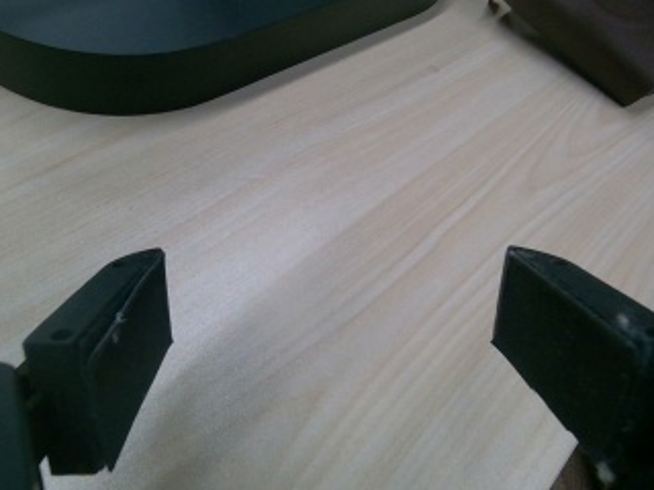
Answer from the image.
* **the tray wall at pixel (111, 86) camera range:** 6.2 in
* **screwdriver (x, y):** No screwdriver visible
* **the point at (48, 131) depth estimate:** 6.3 in
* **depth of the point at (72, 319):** 2.6 in
